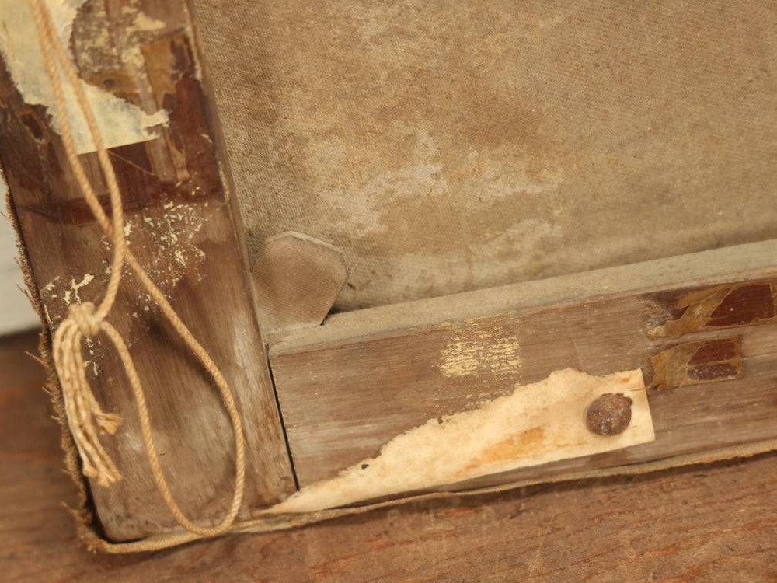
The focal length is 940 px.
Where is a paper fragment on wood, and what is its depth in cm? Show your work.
Location: (487, 441)
Opposite edges: (265, 511), (642, 393)
Apparent size = sqrt((642 - 265)**2 + (511 - 393)**2) = 395 px
Physical size ~ 10.0 cm
Depth = focal length * physical size / apparent size = 940 * 10.0 / 395 = 23.8 cm
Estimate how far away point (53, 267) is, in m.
0.220
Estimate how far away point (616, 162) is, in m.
0.249
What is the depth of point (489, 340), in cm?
23.1
